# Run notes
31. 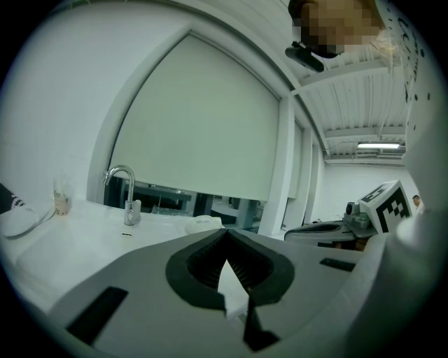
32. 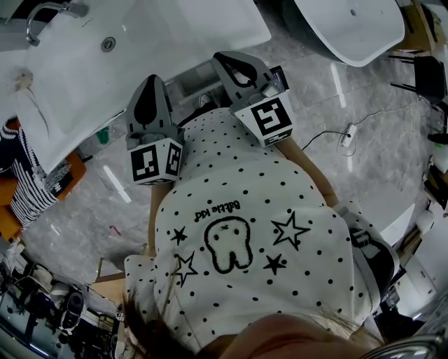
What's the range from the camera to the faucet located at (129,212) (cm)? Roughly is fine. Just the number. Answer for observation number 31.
33
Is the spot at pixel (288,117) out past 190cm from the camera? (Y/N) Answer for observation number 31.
N.
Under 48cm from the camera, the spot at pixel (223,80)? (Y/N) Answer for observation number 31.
N.
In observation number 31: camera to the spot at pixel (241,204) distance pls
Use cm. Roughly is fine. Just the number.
160
